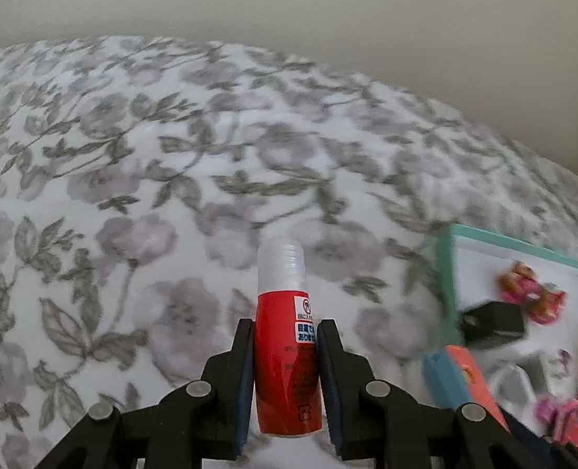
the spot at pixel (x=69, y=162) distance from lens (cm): 25.8
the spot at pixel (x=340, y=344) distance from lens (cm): 10.0
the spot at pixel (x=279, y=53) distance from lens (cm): 39.5
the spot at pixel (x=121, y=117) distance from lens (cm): 29.6
